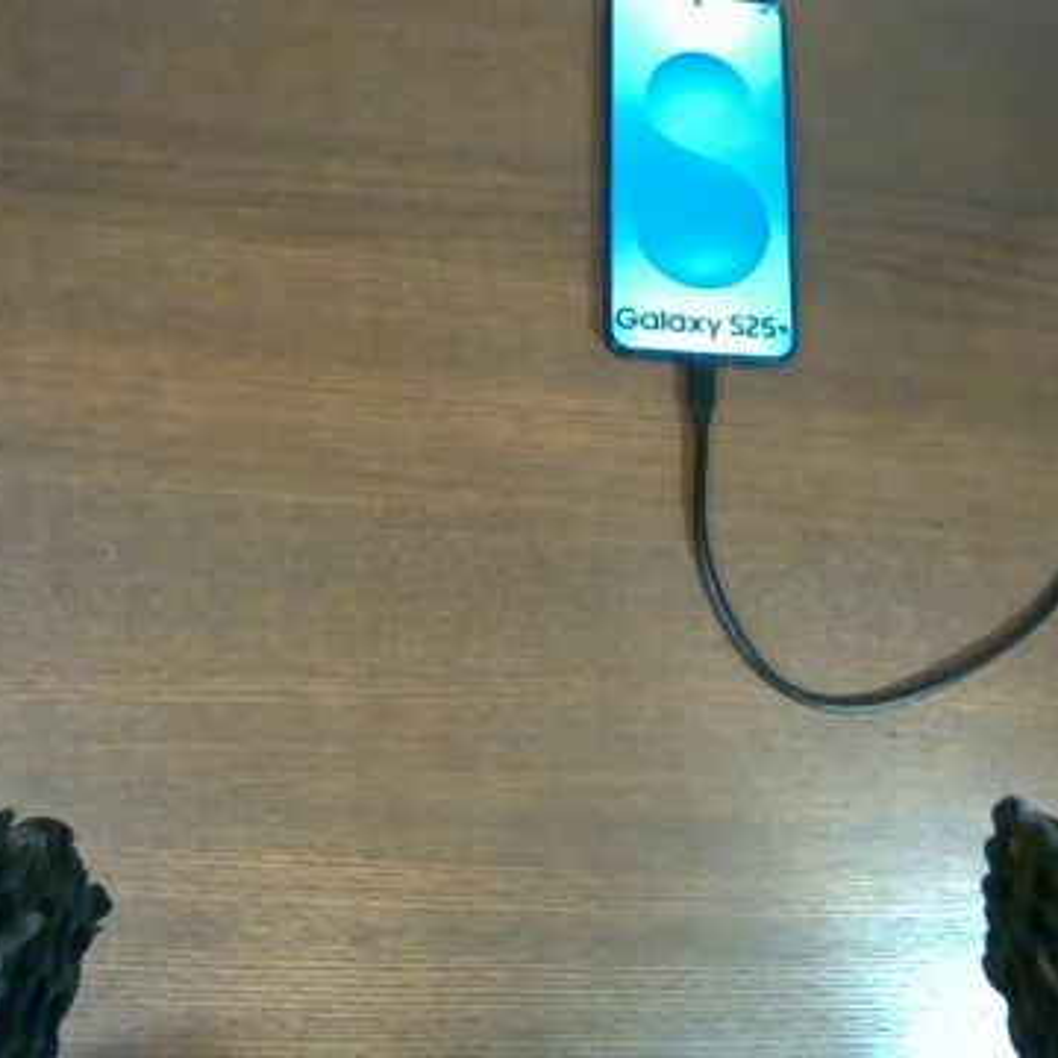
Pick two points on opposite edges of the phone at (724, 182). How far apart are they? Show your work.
Real span ≈ 7.3 cm
Endpoints: (609, 182), (789, 182)
Apparent span = 789 - 609 = 180 px
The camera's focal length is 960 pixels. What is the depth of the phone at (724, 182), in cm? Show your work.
Depth = focal length × real span / apparent span = 960 × 7.3 / 180 = 38.9 cm
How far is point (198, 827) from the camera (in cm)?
31.8
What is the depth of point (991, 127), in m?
0.415
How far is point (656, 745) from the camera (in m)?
0.347
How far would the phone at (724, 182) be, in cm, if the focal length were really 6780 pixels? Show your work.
Depth = focal length × real span / apparent span = 6780 × 7.3 / 180 = 275.0 cm
